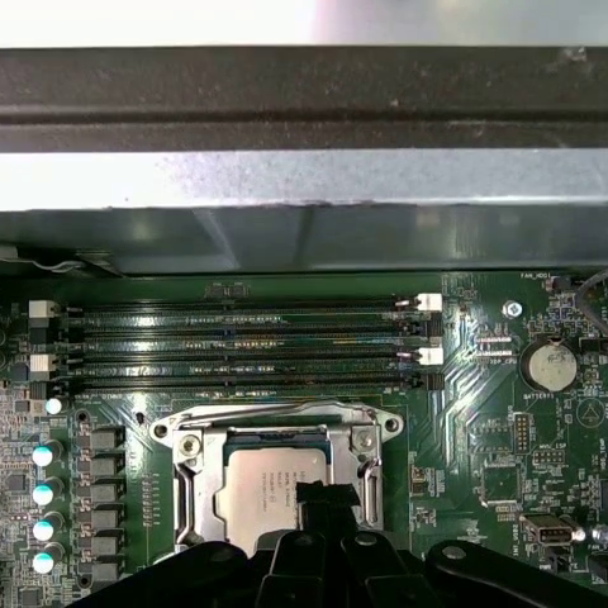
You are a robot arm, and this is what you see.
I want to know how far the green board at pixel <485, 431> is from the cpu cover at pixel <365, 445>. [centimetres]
I get 5.2 cm.
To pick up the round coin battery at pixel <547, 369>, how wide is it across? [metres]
The round coin battery at pixel <547, 369>: about 0.024 m.
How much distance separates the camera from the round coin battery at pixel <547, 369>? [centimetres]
It's 20.2 cm away.
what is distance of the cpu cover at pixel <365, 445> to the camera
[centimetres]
It's roughly 20.0 cm from the lens.
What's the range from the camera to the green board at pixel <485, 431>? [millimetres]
Its depth is about 207 mm.
